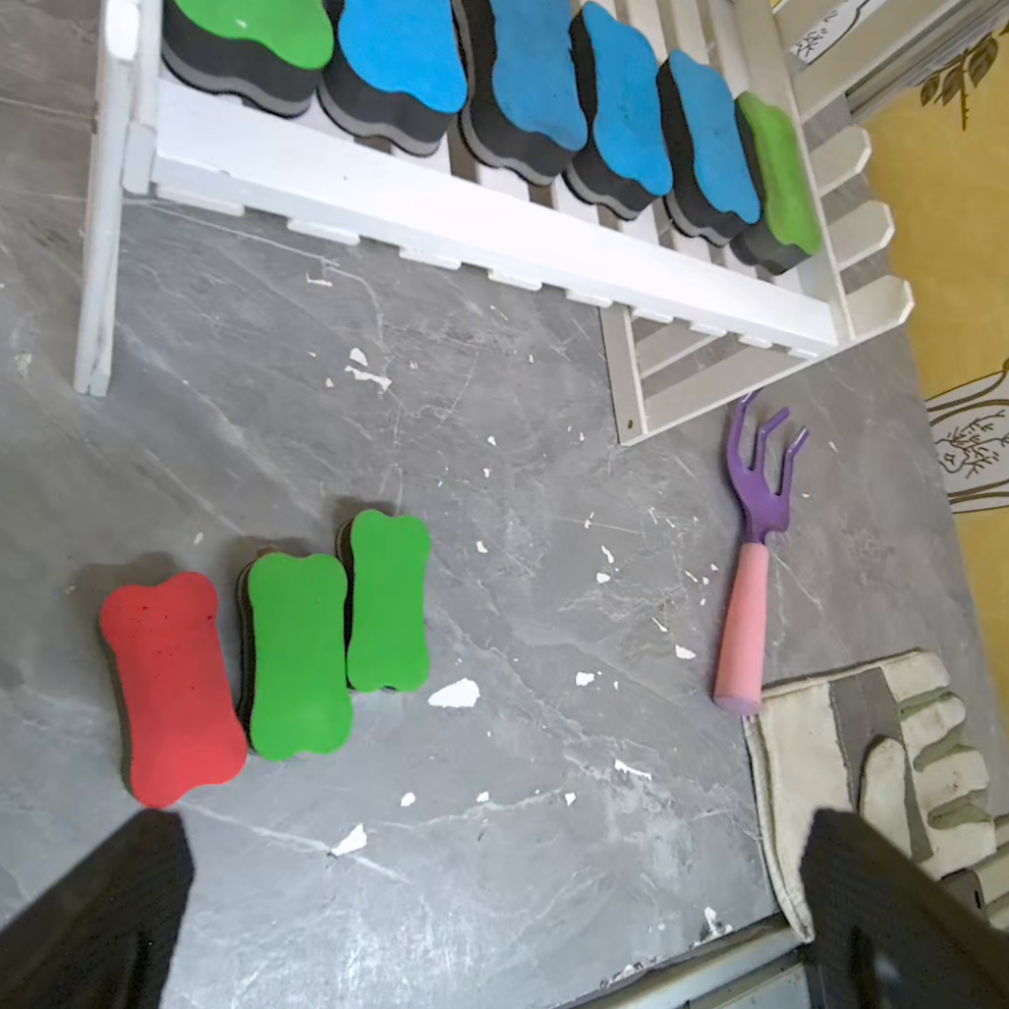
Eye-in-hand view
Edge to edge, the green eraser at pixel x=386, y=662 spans three centimetres.
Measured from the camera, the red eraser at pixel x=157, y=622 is twenty-three centimetres away.
